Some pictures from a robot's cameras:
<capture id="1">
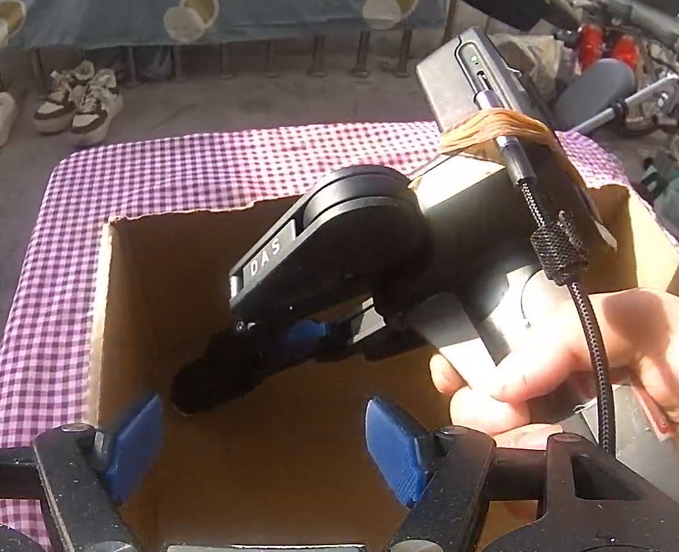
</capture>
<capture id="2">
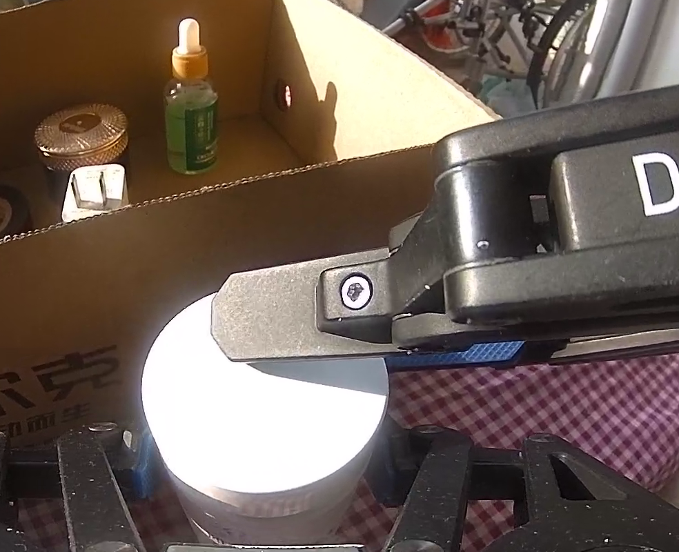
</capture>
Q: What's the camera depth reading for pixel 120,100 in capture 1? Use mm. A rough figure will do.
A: 1243
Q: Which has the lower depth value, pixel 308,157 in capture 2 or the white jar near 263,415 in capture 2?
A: white jar near 263,415 in capture 2
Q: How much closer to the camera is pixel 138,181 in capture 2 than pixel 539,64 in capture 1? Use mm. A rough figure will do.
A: 1008
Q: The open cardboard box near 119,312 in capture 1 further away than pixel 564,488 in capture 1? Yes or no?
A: yes
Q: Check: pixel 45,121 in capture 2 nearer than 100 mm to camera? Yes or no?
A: no
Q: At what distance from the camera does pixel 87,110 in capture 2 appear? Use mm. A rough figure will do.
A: 257
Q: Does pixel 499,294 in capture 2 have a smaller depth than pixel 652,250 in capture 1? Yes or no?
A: yes
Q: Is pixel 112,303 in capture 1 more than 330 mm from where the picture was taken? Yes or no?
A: no
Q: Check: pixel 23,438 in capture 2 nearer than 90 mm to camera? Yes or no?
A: no
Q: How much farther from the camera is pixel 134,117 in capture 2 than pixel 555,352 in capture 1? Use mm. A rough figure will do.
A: 153
